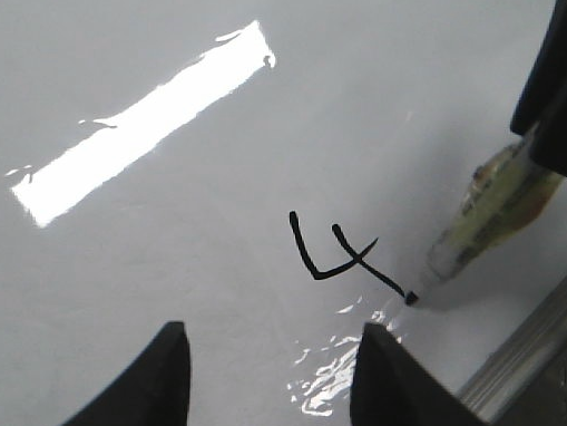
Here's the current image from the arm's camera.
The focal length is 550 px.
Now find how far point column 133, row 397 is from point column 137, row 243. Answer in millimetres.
Around 164 millimetres

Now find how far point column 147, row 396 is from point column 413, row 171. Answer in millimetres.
Around 219 millimetres

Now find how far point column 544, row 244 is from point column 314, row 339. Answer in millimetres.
Around 128 millimetres

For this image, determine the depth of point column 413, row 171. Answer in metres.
Around 0.277 metres

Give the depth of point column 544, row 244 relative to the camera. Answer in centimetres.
Around 27.8 centimetres

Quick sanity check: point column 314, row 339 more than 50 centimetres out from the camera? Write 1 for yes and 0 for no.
0

